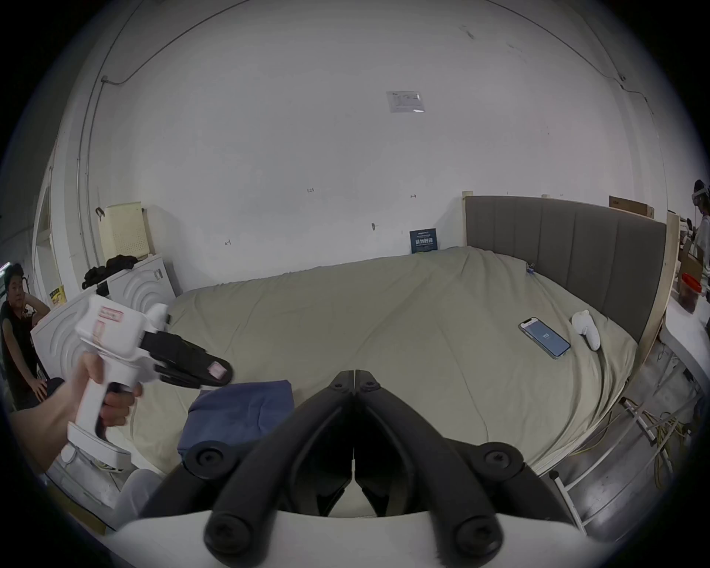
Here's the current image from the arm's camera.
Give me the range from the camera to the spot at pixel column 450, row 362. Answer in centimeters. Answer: Looks like 39.0 cm.
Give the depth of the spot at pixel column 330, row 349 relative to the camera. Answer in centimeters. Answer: Depth: 49.6 cm.
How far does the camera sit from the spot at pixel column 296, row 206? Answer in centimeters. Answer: I'd estimate 119.9 cm.
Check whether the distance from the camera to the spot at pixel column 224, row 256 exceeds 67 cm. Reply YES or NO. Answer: YES
